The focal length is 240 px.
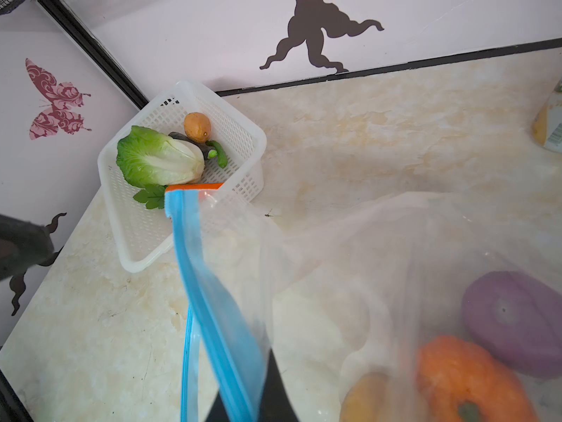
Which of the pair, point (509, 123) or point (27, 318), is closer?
point (509, 123)

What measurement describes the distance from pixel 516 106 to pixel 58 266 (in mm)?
893

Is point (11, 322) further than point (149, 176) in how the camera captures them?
Yes

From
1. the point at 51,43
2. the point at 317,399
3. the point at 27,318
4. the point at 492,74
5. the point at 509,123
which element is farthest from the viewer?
the point at 51,43

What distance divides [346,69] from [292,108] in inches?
5.49

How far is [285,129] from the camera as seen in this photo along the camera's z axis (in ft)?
1.529

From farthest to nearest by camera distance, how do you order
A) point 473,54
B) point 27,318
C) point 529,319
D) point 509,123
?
point 27,318, point 473,54, point 509,123, point 529,319

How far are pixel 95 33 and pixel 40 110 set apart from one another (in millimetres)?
245

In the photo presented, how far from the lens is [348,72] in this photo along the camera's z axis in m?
0.506

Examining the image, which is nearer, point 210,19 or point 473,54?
point 473,54

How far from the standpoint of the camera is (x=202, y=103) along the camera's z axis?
1.550 ft

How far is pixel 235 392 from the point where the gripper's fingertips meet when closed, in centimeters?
3.3

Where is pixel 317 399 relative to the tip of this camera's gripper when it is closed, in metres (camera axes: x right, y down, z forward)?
(0.051, 0.145, 0.177)

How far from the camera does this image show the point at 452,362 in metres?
0.222

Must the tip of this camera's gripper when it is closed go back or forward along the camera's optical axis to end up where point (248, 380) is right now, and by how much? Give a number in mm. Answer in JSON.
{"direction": "back", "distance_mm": 30}

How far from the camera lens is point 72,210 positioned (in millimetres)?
601

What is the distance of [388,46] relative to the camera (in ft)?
1.489

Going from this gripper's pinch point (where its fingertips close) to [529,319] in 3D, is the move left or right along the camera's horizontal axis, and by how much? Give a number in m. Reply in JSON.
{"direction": "right", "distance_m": 0.219}

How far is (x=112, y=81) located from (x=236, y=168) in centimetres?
55.9

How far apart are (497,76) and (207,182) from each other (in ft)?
1.584

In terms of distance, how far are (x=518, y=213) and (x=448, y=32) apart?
30.5 cm

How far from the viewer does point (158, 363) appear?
0.341m

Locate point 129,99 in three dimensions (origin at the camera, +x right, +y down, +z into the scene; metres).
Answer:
(-0.502, -0.345, 0.705)

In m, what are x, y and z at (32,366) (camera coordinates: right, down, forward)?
(-0.478, 0.282, 0.407)

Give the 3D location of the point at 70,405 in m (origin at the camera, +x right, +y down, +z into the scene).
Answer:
(-0.342, 0.296, 0.353)

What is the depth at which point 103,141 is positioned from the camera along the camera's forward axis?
0.649 m

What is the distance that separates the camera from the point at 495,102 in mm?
360
